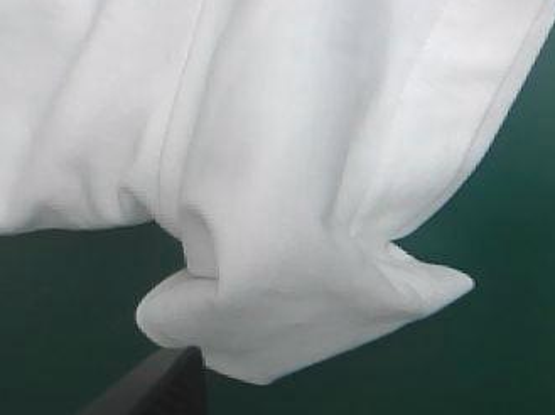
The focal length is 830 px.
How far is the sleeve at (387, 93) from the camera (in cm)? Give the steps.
Real size ≈ 8.5 cm
Edges: (198, 26), (495, 132)
Size in the image = sqrt((495 - 198)^2 + (132 - 26)^2) = 315 px
Distance from the camera = focal length * real size / size in the image = 830 * 8.5 / 315 = 22.4 cm
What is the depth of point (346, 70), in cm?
21.5
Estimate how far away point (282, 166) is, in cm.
19.9
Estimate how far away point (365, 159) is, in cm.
21.7
